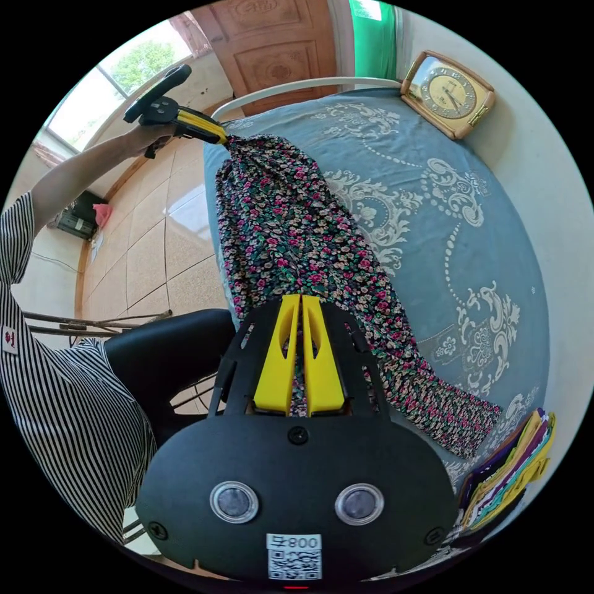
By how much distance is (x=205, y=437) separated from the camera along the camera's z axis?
4.2 centimetres

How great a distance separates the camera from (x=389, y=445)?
4.0cm

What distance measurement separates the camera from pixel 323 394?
0.063 m

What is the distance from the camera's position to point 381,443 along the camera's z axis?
0.136ft

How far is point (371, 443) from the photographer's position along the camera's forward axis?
0.041 metres

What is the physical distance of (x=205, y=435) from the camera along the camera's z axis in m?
0.042

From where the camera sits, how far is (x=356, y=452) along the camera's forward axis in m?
0.040
